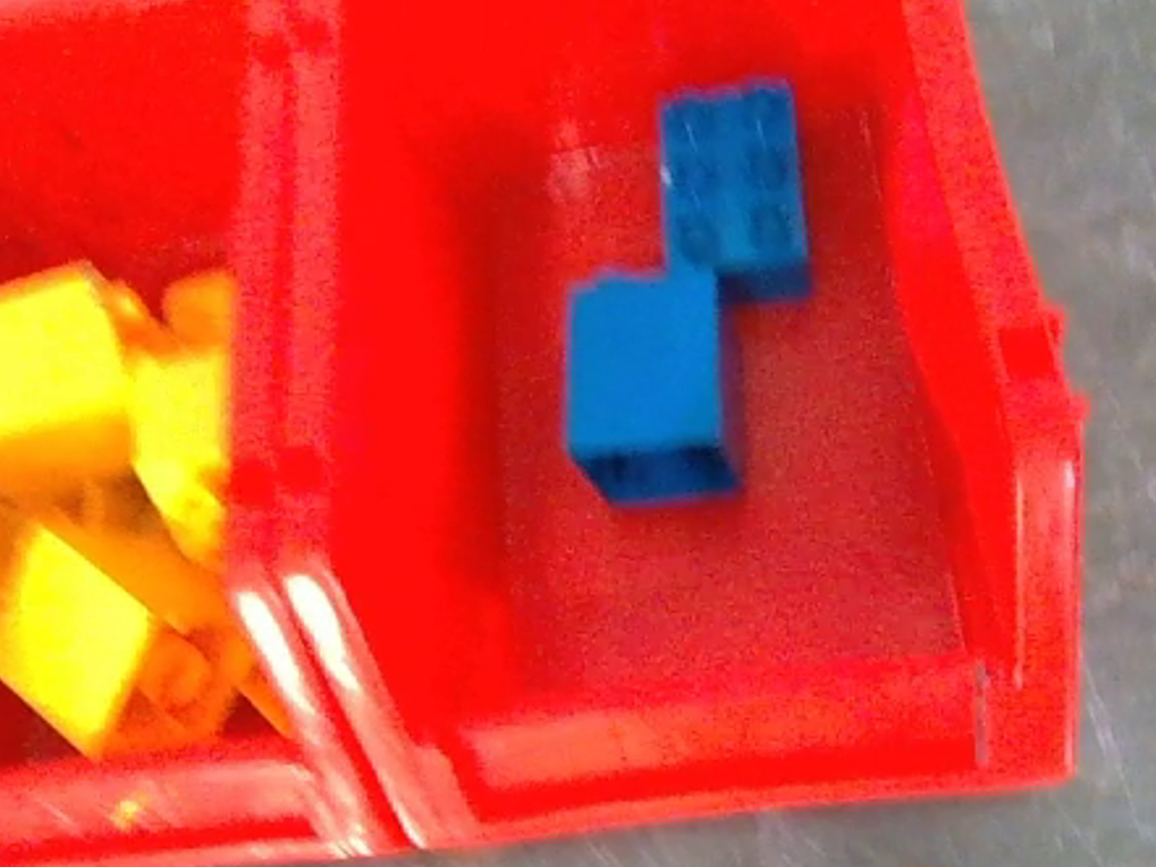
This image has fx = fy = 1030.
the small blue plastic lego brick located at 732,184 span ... 1.9 inches
